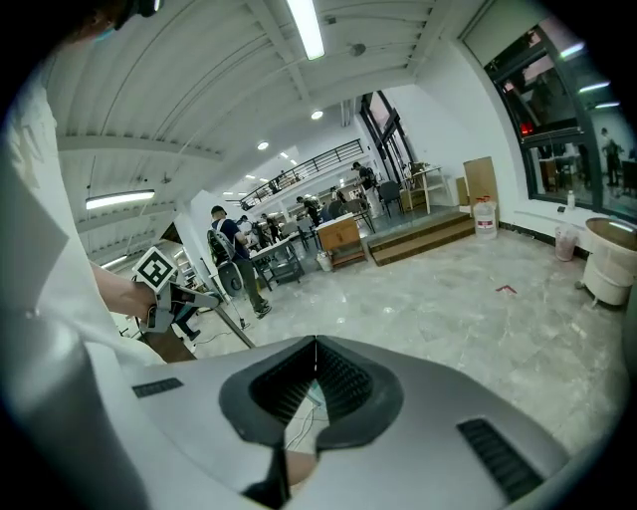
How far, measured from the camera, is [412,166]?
6.653 ft

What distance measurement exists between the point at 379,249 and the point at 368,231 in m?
0.691

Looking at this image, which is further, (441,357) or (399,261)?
(399,261)

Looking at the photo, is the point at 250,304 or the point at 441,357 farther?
the point at 250,304

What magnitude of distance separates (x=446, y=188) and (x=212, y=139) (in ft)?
12.801

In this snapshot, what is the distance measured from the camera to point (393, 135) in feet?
11.296

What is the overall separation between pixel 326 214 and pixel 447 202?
2.272m

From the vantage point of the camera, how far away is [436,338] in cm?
74.3

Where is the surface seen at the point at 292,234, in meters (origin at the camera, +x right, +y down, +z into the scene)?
(-0.657, -0.647, 3.349)

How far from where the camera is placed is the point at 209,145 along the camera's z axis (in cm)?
172.7

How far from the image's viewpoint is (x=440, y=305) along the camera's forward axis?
0.941m

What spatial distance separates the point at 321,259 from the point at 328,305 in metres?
0.977

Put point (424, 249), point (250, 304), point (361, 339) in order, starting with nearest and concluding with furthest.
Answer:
point (361, 339) → point (424, 249) → point (250, 304)

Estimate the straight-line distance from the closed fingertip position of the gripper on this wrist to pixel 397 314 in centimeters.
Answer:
120.5

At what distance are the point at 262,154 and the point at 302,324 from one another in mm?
4642

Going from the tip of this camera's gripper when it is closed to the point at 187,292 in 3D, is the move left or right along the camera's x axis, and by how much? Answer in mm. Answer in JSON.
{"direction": "left", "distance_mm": 276}

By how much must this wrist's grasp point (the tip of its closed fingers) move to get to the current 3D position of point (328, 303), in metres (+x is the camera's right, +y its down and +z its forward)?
(0.095, 0.393, 1.527)

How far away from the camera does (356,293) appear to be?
159.0 centimetres

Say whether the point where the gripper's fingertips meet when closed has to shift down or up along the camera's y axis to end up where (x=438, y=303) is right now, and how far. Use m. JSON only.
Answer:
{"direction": "down", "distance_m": 0.256}

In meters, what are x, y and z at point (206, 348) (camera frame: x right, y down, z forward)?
(-1.587, 1.179, 1.622)

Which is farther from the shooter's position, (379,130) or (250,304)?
(379,130)

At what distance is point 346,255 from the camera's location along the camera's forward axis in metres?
2.469

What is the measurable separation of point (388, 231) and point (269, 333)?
2.252 meters

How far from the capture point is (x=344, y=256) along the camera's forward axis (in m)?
2.474

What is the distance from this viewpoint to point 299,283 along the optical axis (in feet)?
8.245

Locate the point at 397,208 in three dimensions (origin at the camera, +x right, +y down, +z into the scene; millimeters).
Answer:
(1953, -1388, 3473)

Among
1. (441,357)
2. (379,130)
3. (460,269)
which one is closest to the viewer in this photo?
(441,357)
